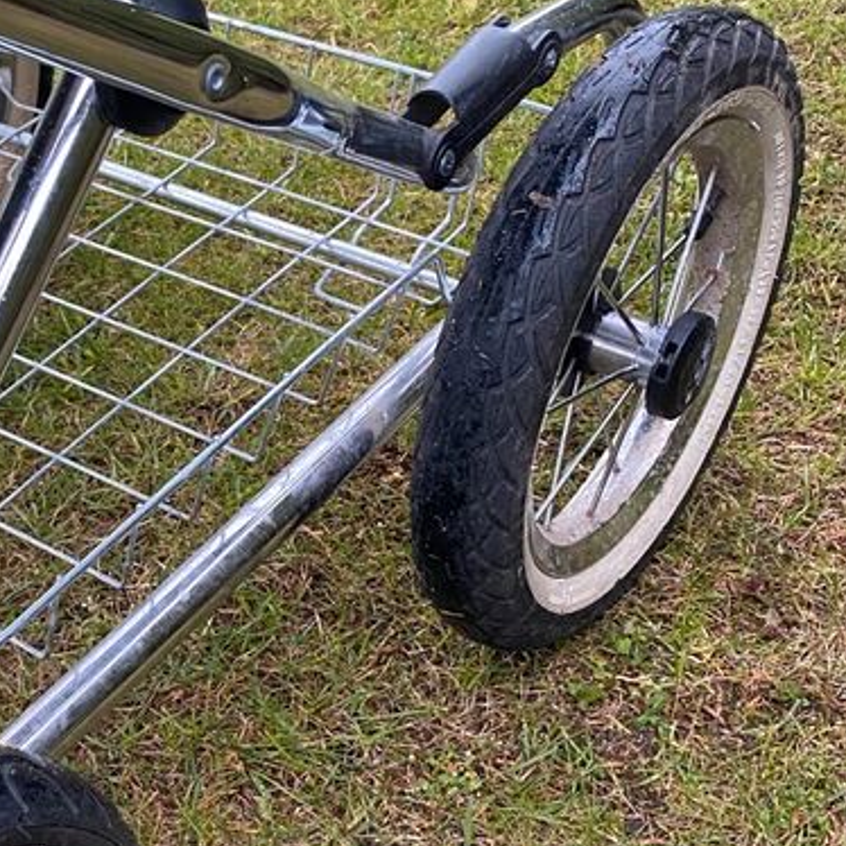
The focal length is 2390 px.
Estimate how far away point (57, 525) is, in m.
1.207
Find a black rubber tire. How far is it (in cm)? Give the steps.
Location: (550, 308)
Endpoints: (437, 607), (677, 14)
Size in the image = sqrt((677 - 437)**2 + (607 - 14)**2) = 640 px
Real size ~ 25.7 cm
Distance = focal length * real size / size in the image = 2390 * 25.7 / 640 = 96.0 cm
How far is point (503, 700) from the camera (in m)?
1.109
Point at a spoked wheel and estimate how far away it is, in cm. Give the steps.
Location: (605, 329)
Endpoints: (478, 636), (731, 12)
Size in the image = sqrt((731 - 478)**2 + (636 - 12)**2) = 673 px
Real size ~ 28.9 cm
Distance = focal length * real size / size in the image = 2390 * 28.9 / 673 = 102.6 cm
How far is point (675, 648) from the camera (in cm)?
112.4
